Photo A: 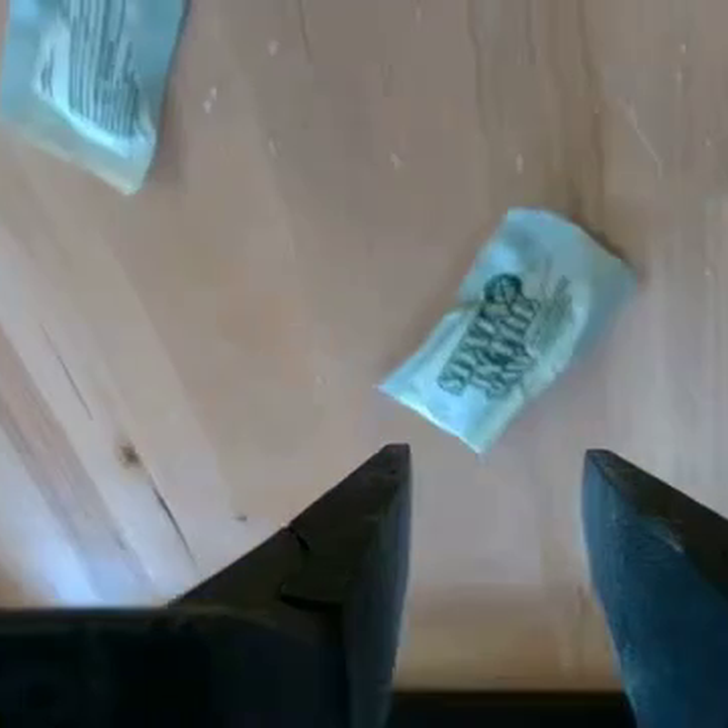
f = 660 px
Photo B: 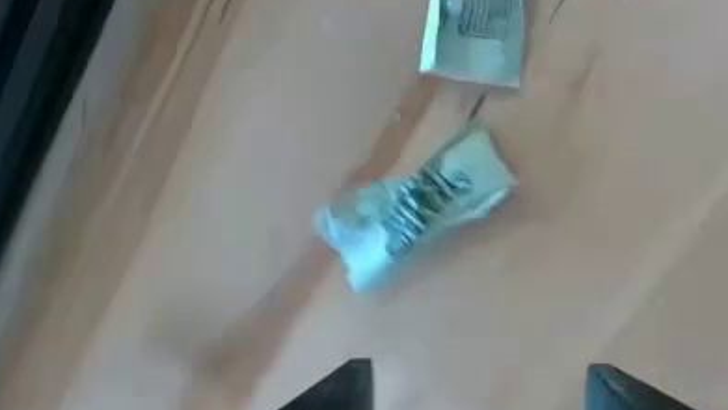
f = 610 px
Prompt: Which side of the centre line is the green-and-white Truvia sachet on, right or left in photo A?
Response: left

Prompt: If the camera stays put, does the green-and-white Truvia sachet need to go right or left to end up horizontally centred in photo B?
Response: left

